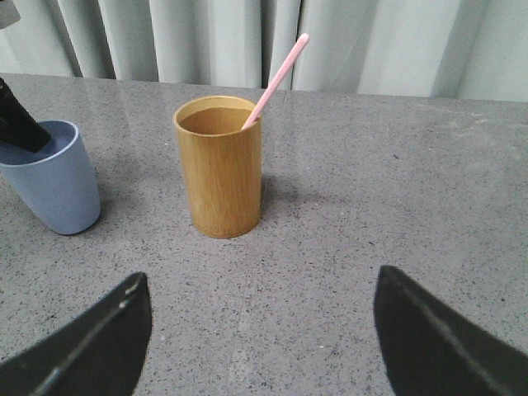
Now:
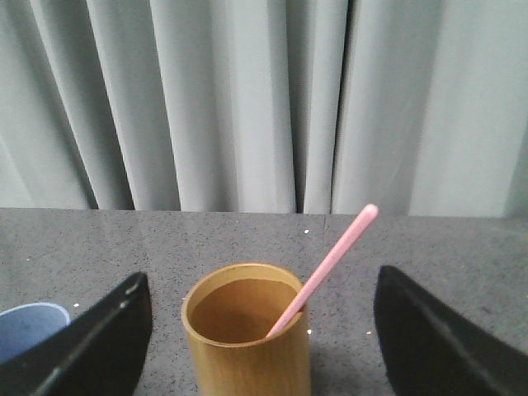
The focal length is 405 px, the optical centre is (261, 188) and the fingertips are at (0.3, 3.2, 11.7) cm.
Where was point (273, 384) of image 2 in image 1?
[235, 168]
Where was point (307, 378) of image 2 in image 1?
[257, 173]
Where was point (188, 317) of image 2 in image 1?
[178, 122]
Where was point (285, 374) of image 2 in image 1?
[244, 163]
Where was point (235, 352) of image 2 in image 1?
[211, 140]
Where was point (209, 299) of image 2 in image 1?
[192, 118]
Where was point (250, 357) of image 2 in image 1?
[220, 144]
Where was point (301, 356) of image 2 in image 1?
[254, 154]
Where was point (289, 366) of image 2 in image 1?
[246, 157]
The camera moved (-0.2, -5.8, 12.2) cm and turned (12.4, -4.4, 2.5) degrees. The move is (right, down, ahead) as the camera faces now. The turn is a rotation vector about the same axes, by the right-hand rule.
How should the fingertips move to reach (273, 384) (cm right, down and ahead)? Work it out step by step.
In image 1: (235, 168)
Lens distortion: small
With the camera's turn undone = (235, 168) rotated by (-12.4, 4.4, -2.5) degrees = (267, 257)
Disparity in y = 257 - 384 = -127 px
Pixels from centre = 257 - 188 = 69 px
Depth = (focal length * move down - pixels from centre * move ahead) / disparity = (405 * (-5.8) - 69 * 12.2) / (-127) = (-2349 - 841.8) / (-127) = -3190.8 / (-127) = 25.1 cm
Right of the camera ~ 0.8 cm
Down from the camera ~ 12.0 cm
Offset = (right, down, depth) - fingertips = (0.8, 12.0, 25.1) - (0.3, 3.2, 11.7) = (0.5, 8.8, 13.4) cm
Between the fingers? no
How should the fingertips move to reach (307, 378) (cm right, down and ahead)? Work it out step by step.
In image 1: (257, 173)
Lens distortion: small
With the camera's turn undone = (257, 173) rotated by (-12.4, 4.4, -2.5) degrees = (290, 261)
Disparity in y = 261 - 378 = -117 px
Pixels from centre = 261 - 188 = 73 px
Depth = (focal length * move down - pixels from centre * move ahead) / disparity = (405 * (-5.8) - 73 * 12.2) / (-117) = (-2349 - 890.6) / (-117) = -3239.6 / (-117) = 27.7 cm
Right of the camera = (x - centre x) * depth / focal length = (307 - 261) * 27.7 / 405 = 3.1 cm
Down from the camera = (y - centre y) * depth / focal length = (378 - 188) * 27.7 / 405 = 13.0 cm
Offset = (right, down, depth) - fingertips = (3.1, 13.0, 27.7) - (0.3, 3.2, 11.7) = (2.8, 9.8, 16.0) cm
Between the fingers? no
